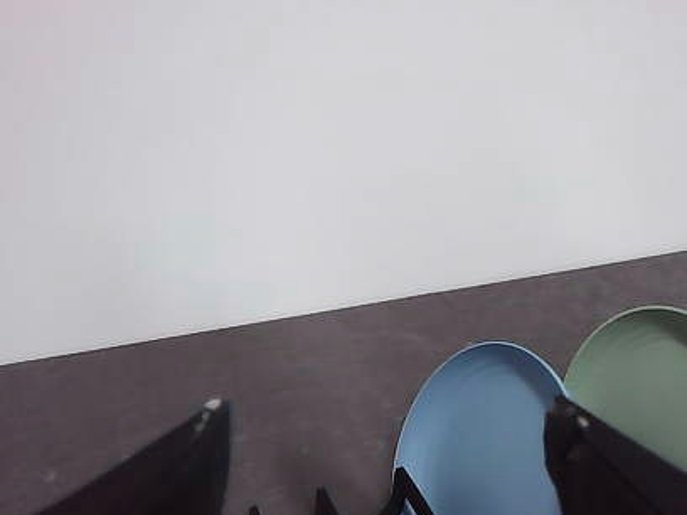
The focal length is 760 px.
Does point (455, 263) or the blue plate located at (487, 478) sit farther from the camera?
Point (455, 263)
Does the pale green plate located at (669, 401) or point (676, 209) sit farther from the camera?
Point (676, 209)
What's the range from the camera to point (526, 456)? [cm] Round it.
55 cm
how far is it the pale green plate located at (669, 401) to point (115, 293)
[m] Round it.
0.59 m
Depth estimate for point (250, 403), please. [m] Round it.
0.80 m
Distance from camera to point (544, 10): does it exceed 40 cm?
Yes
